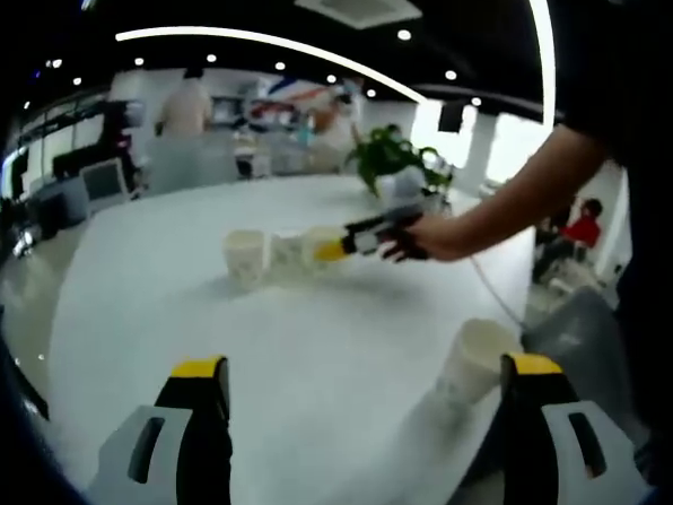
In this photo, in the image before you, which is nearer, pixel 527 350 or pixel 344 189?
pixel 527 350

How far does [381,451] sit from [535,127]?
5670 millimetres

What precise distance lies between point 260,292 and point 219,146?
92.7 cm

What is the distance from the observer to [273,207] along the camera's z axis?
30.11 inches

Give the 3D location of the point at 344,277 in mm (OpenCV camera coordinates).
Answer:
(16, 46, 442)

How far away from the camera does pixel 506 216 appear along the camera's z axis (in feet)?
0.86

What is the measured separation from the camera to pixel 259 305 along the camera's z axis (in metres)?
0.34

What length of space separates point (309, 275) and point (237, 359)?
0.19 metres

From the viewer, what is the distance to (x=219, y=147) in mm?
965

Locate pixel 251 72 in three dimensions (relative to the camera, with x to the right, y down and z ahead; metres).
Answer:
(-1.880, -3.717, 3.757)

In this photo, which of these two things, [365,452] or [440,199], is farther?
[440,199]

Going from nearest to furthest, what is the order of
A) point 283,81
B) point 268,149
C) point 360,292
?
point 360,292
point 268,149
point 283,81

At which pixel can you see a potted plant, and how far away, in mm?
(391,159), 732 mm

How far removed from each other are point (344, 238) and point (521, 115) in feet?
18.17

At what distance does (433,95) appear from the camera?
171.88 inches

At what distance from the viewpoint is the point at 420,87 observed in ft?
13.33

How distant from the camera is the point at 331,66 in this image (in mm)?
4436

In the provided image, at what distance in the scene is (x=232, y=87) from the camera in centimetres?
367.4
